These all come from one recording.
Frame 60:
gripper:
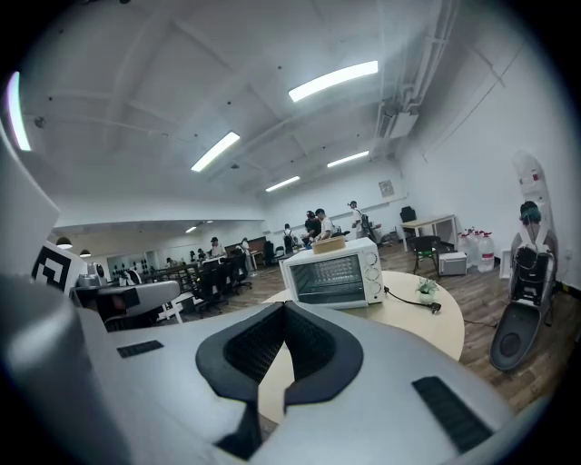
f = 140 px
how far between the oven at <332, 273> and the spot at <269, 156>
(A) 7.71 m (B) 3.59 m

(B)

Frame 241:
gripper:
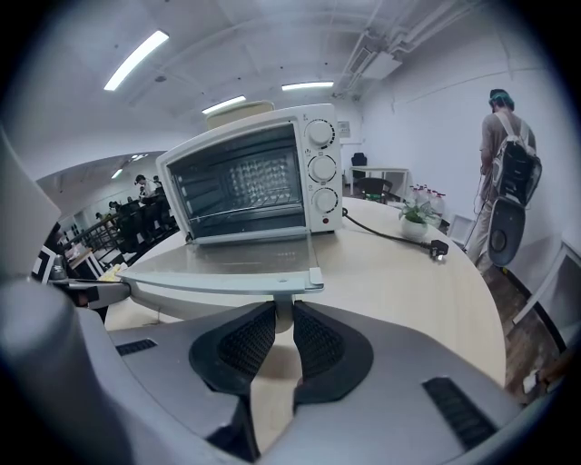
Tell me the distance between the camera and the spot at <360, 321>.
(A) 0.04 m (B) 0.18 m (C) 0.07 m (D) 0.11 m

(C)

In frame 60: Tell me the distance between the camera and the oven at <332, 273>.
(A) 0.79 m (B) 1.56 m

(A)

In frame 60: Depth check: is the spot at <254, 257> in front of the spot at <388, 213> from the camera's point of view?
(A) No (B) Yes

(A)

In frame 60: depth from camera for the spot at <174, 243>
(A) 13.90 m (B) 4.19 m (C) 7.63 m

(B)

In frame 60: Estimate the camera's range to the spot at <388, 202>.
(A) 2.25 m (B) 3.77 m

(B)

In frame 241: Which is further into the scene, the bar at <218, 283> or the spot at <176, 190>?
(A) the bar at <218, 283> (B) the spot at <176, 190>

(B)

